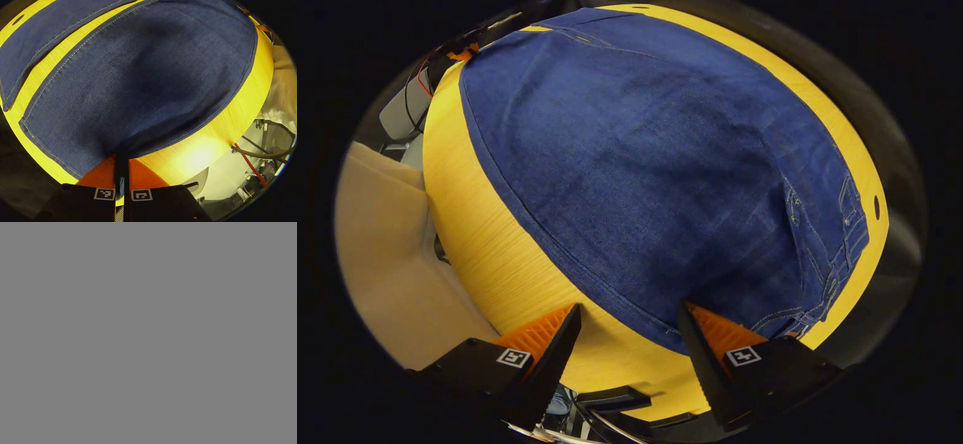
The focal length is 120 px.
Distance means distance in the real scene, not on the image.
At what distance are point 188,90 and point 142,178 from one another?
0.373ft

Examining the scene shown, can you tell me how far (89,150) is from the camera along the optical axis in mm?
128

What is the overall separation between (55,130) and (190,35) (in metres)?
0.236

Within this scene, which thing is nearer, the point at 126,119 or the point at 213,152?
the point at 126,119

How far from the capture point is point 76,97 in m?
0.118

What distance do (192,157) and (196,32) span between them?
201 mm

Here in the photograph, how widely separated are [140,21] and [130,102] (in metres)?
0.121

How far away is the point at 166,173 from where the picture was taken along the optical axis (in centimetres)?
15.3

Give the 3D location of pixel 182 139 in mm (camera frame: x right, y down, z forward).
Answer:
(43, 39, 138)

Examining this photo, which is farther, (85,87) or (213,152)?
(213,152)

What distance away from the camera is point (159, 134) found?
0.135 meters

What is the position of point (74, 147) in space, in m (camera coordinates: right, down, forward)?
(-0.094, 0.056, 0.125)

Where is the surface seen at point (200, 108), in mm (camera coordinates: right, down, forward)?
(66, -3, 139)

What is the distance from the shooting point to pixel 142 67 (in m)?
0.122

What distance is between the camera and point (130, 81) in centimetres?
12.3

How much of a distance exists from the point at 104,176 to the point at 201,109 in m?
0.134

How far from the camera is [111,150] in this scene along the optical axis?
13.1 cm

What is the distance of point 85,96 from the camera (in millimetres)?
119

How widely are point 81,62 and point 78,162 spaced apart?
6.09 inches

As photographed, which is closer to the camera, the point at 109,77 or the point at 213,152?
the point at 109,77

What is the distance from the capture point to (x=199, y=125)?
0.452 feet
